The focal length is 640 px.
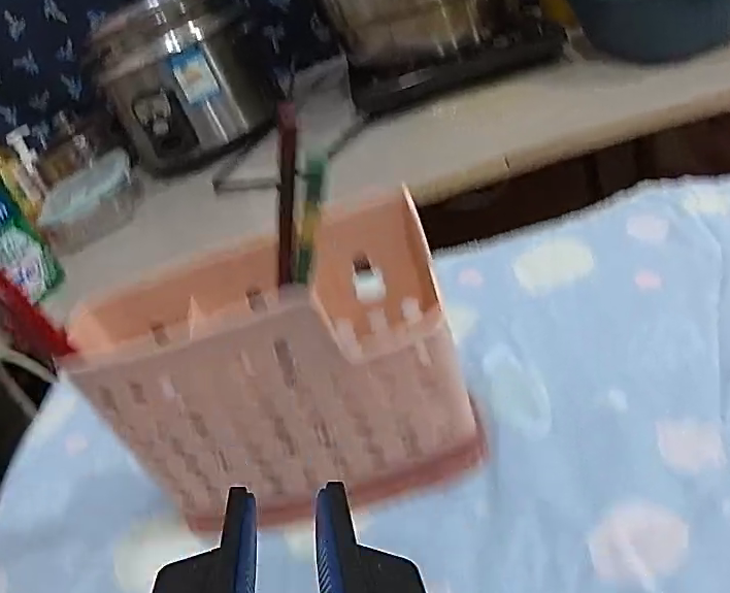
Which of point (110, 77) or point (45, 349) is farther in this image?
point (110, 77)

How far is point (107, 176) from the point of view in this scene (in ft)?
2.738

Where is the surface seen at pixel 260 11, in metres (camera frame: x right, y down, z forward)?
(-0.173, -0.513, 1.055)

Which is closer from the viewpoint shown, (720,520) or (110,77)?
(720,520)

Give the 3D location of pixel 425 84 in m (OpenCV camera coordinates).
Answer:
(0.077, -0.258, 0.748)

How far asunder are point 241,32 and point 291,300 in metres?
0.723

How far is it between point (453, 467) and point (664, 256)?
225 mm

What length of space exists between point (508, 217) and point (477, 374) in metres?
0.370

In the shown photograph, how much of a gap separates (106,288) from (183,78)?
0.320 meters

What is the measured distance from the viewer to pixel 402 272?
1.070 feet

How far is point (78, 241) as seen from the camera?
82.3 centimetres

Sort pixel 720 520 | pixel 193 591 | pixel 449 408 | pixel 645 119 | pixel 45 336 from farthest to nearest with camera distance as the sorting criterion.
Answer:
1. pixel 645 119
2. pixel 449 408
3. pixel 45 336
4. pixel 720 520
5. pixel 193 591

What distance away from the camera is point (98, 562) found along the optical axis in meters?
0.356

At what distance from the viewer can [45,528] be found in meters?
0.396

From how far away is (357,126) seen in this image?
31.23 inches

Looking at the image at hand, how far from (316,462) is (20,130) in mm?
1110

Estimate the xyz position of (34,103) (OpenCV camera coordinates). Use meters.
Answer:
(-0.647, -0.402, 1.119)

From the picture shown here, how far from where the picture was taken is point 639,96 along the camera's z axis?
0.599 metres

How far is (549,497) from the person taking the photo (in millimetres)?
303

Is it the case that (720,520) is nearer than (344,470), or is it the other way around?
(720,520)

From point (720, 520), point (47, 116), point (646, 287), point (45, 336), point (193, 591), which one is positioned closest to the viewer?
point (193, 591)

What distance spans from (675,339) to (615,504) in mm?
125

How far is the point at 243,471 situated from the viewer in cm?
32.5
